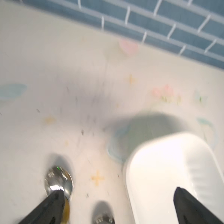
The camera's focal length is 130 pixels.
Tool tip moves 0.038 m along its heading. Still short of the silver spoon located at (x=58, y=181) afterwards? Yep
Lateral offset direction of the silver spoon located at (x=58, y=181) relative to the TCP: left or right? Left
